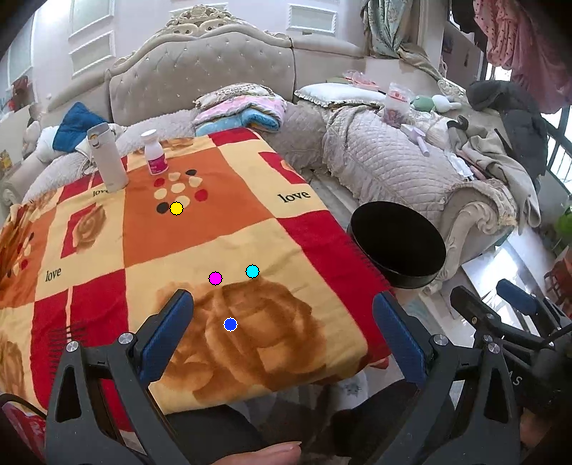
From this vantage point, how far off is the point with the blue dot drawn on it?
23.1cm
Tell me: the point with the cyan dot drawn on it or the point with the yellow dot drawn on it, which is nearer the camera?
the point with the cyan dot drawn on it
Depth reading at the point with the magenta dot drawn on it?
27.3cm
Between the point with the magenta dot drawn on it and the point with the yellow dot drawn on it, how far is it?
17.8cm
